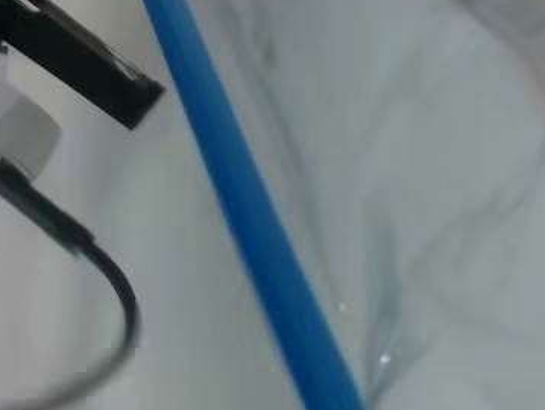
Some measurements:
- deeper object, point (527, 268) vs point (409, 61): point (409, 61)
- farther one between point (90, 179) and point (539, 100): point (90, 179)
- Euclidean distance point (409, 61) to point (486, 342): 4 inches
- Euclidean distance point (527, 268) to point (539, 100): 2 inches
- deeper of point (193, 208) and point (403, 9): point (193, 208)
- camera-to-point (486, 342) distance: 12 inches
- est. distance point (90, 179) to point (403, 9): 14 inches
